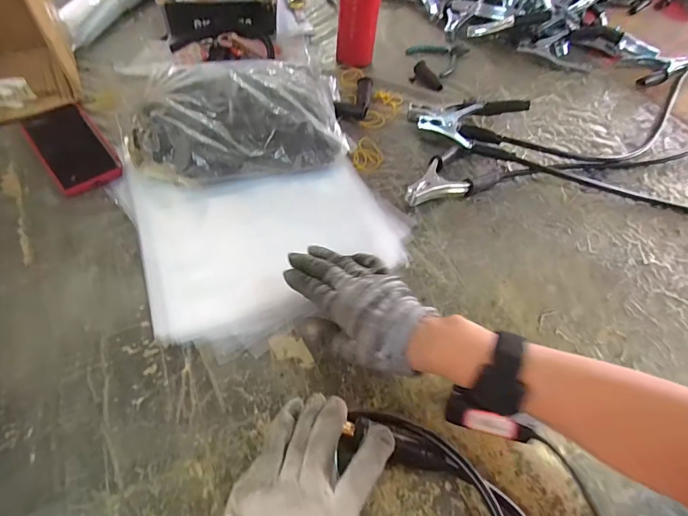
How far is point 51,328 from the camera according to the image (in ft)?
1.271

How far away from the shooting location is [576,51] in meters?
0.769

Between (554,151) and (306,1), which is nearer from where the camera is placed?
(554,151)

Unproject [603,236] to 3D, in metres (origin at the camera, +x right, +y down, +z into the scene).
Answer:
(0.333, -0.028, 0.511)

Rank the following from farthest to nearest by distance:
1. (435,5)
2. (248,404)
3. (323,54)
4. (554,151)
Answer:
(435,5)
(323,54)
(554,151)
(248,404)

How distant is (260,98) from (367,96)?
0.193 m

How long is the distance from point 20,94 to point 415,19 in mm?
698

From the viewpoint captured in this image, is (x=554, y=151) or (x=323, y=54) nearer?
(x=554, y=151)

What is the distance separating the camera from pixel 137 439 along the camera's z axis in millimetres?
337

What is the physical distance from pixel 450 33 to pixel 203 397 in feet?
2.521

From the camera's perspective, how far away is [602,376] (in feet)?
0.882

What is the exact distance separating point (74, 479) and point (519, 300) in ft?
1.481

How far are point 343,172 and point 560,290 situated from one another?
30.4 centimetres

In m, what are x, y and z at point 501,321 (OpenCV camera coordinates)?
(0.171, 0.069, 0.431)

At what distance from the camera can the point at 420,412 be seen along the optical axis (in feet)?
1.207

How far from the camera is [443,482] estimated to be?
338 mm

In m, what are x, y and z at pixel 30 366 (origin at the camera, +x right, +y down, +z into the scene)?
(-0.292, 0.101, 0.365)

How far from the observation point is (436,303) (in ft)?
1.427

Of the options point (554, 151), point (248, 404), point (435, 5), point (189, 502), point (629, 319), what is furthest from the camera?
point (435, 5)

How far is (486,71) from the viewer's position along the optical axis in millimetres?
715

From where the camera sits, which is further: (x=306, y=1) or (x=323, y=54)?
(x=306, y=1)

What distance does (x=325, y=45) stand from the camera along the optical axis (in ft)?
2.359

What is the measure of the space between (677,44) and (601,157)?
71.0 centimetres
